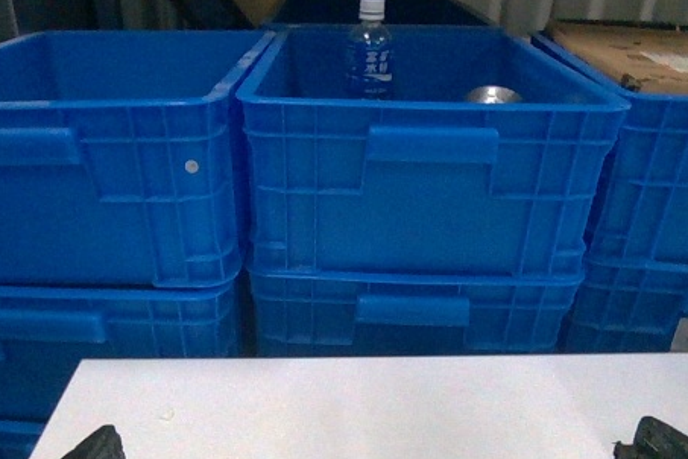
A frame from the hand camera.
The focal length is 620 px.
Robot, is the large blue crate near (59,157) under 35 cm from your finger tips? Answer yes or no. no
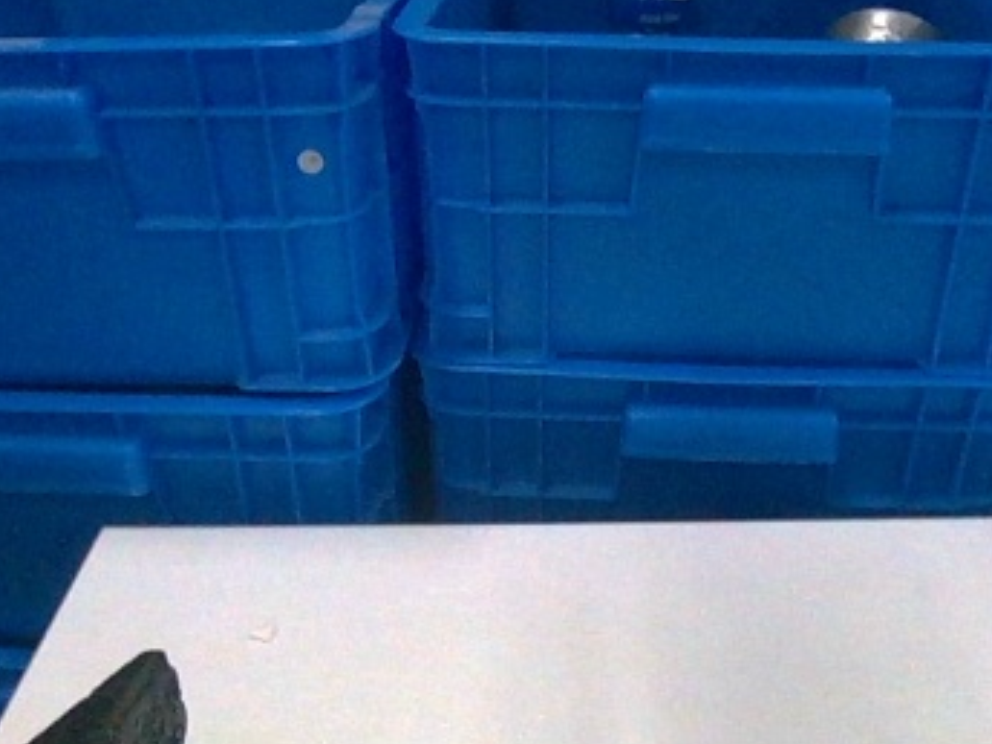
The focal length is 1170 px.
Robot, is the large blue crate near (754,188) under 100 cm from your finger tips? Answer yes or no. yes
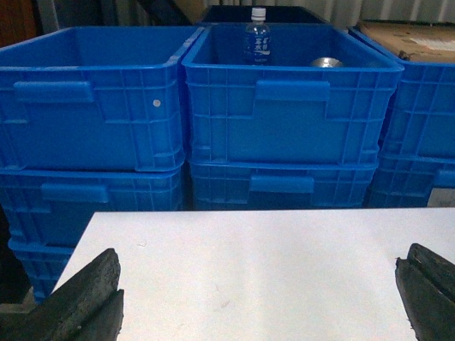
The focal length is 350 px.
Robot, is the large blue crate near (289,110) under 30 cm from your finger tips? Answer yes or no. no
